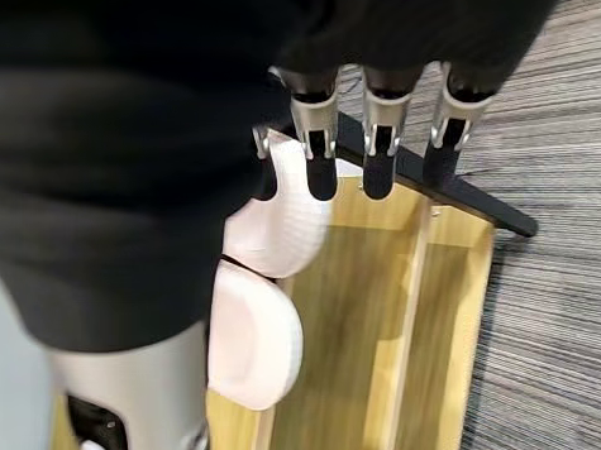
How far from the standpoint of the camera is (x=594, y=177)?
1.755 ft

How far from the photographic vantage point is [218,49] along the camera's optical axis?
49 mm

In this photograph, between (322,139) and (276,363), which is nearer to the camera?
(322,139)

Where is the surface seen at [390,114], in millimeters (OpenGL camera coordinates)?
(30, 36, -135)

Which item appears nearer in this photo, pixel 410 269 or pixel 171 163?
pixel 171 163

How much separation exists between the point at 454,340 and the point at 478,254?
0.401ft

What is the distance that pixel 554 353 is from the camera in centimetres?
52.5

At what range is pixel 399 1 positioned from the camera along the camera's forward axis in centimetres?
5.8

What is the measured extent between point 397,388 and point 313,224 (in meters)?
0.245

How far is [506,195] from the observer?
1.995 ft

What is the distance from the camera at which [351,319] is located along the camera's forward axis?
0.426 meters

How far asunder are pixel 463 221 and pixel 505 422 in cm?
30.5

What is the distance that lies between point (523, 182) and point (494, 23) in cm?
61.2

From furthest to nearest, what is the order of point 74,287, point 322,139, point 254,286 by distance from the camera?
point 254,286
point 322,139
point 74,287

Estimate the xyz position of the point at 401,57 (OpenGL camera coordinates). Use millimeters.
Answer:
(17, 28, -70)

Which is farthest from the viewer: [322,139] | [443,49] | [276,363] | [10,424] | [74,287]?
[10,424]

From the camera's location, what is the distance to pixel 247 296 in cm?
26.2

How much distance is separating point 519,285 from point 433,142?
0.516 m

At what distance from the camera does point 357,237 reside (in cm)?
43.5

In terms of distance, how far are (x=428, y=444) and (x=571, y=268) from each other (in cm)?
31.3

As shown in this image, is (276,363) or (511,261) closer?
(276,363)

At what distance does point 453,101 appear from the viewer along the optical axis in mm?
124

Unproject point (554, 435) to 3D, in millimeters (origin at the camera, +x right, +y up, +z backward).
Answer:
(347, -286, -503)
